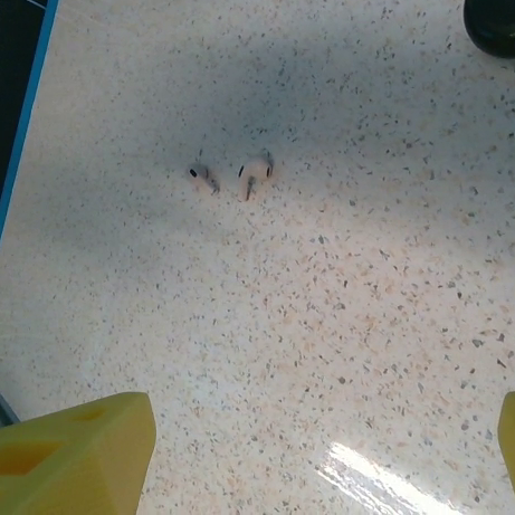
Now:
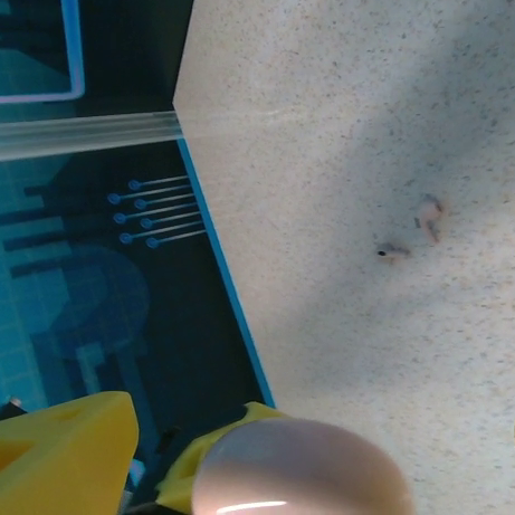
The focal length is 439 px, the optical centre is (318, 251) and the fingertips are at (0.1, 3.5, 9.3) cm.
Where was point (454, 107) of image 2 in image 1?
[343, 97]
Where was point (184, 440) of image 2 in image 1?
out of view
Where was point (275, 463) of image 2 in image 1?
out of view
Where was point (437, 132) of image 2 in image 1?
[315, 105]
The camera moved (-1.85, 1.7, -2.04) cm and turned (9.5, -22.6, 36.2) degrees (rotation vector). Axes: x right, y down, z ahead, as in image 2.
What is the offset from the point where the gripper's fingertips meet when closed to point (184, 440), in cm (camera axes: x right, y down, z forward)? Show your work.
In image 1: out of view, so can't triangulate
Depth by eye ≈ 14.7 cm
Right of the camera = (x − centre x) × depth / focal length = (184 − 318) × 14.7 / 439 = -4.5 cm
Down from the camera = (y − centre y) × depth / focal length = (440 − 251) × 14.7 / 439 = 6.3 cm
From the fingertips = (right, down, depth) − fingertips = (-4.5, 6.3, 14.7) − (0.1, 3.5, 9.3) = (-4.6, 2.8, 5.4) cm
Between the fingers? no
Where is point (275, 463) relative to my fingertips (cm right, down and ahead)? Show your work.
In image 1: out of view, so can't triangulate
Depth by eye ≈ 8.4 cm
Right of the camera = (x − centre x) × depth / focal length = (275 − 318) × 8.4 / 439 = -0.8 cm
Down from the camera = (y − centre y) × depth / focal length = (463 − 251) × 8.4 / 439 = 4.1 cm
From the fingertips = (right, down, depth) − fingertips = (-0.8, 4.1, 8.4) − (0.1, 3.5, 9.3) = (-0.9, 0.6, -0.9) cm
Between the fingers? yes
